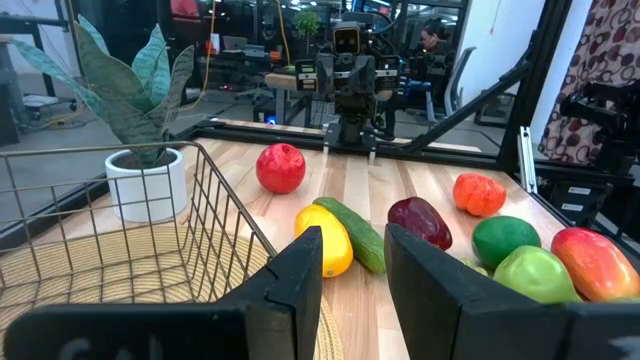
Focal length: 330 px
Q1. how far till the fingertips are even with the round green fruit at 503,233
A. 11 cm
B. 23 cm
A1. B

Q2. how far till the fingertips are even with the green pear at 532,271
A. 7 cm
B. 16 cm
A2. B

Q3. Move the end effector until it points at the green pear at 532,271 — how far in each direction, sideways and vertical?
A. right: 18 cm, up: 12 cm
B. left: 18 cm, up: 12 cm
C. right: 18 cm, down: 12 cm
D. left: 18 cm, down: 12 cm
A3. C

Q4. How far to the left or right of where the gripper is pointing is the round green fruit at 503,233?
A. left: 20 cm
B. right: 20 cm
A4. B

